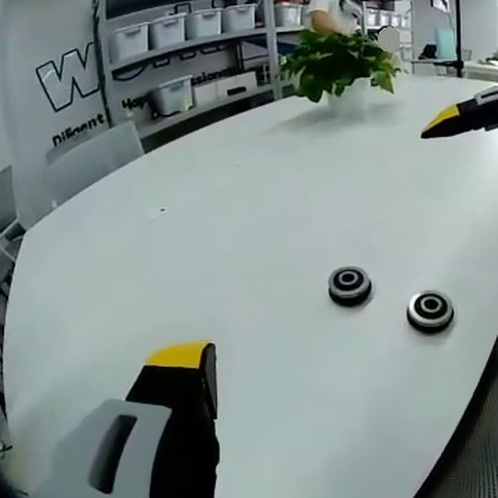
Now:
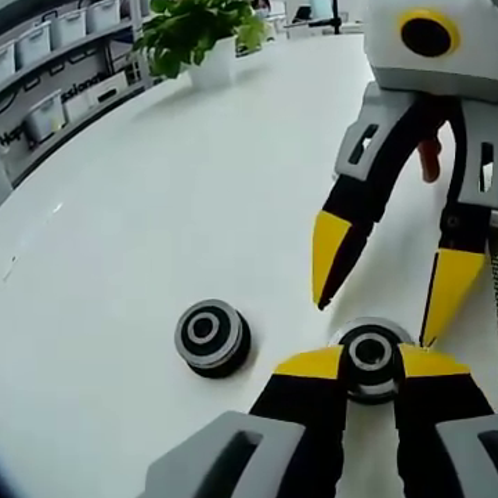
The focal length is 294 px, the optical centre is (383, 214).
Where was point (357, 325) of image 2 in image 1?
[429, 293]
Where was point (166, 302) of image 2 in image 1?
[319, 264]
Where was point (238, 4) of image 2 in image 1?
[375, 51]
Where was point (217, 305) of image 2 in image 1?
[357, 269]
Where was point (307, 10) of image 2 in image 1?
[433, 48]
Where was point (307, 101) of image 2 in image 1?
[427, 151]
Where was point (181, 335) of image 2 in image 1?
[334, 279]
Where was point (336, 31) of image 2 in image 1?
[459, 73]
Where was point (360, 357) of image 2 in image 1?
[426, 306]
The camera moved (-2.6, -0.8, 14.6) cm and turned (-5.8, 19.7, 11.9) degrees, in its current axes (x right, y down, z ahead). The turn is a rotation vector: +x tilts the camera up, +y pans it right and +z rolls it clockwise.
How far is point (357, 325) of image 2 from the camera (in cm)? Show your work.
Match in image 1: (429, 293)
Lens distortion: too large to triangulate
Depth by eye ≈ 13.6 cm
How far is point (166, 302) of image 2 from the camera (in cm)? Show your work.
Match in image 1: (319, 264)
Lens distortion: too large to triangulate
Depth by eye ≈ 15.5 cm
